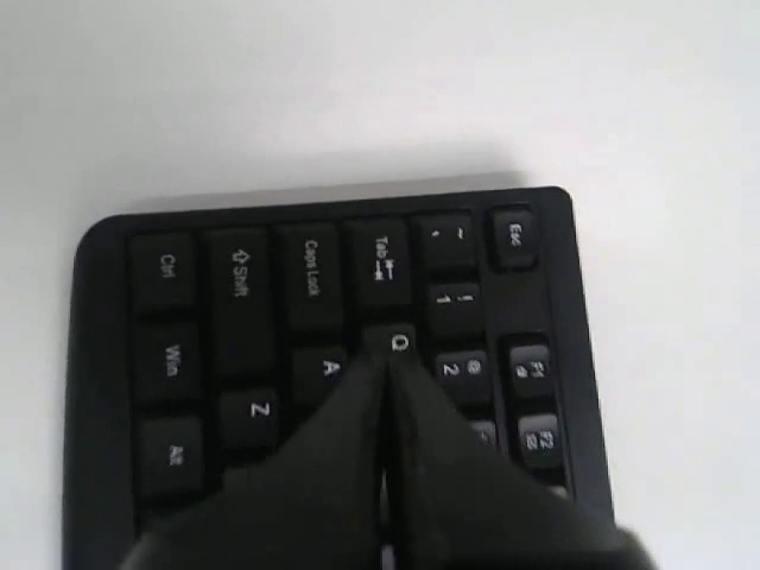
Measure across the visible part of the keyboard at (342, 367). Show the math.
Real size ≈ 14.1 cm
Edge pixels: (66, 397), (589, 341)
Size in the image = √((589 - 66)² + (397 - 341)²) = 526 px
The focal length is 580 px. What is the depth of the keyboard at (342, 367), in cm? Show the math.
Depth = focal length × real size / size in the image = 580 × 14.1 / 526 = 15.5 cm
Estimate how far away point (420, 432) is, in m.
0.083
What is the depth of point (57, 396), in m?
0.161
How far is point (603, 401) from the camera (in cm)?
18.0
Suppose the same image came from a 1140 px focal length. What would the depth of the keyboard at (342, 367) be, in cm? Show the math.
Depth = focal length × real size / size in the image = 1140 × 14.1 / 526 = 30.6 cm
